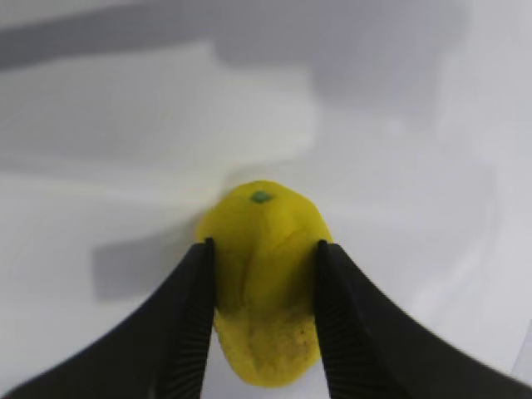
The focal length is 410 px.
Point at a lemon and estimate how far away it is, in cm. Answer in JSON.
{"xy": [266, 283], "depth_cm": 10.8}
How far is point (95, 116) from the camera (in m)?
0.12
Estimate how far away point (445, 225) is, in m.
0.22
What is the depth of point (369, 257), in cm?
19.9
